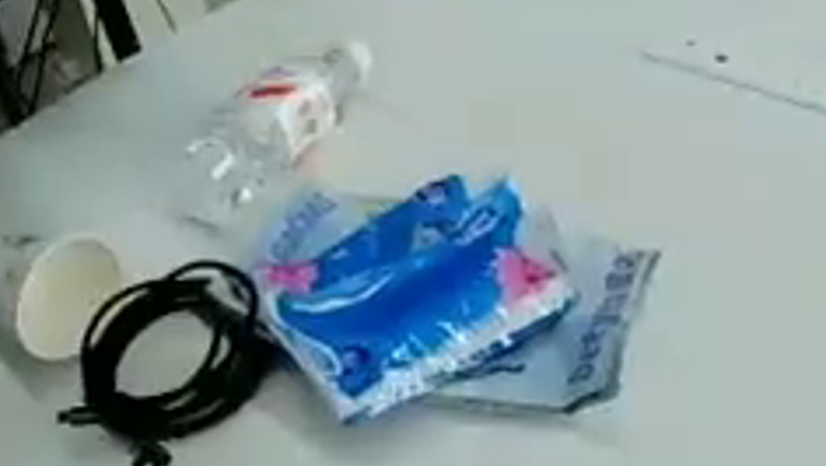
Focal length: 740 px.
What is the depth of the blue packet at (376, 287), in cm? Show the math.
True size ≈ 13.5 cm
Edges: (281, 339), (528, 206)
Apparent size = √((528 − 281)² + (339 − 206)²) = 281 px
Depth = focal length × true size / apparent size = 740 × 13.5 / 281 = 35.6 cm
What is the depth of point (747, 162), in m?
0.415
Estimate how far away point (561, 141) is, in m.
0.464
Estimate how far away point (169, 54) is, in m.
0.703
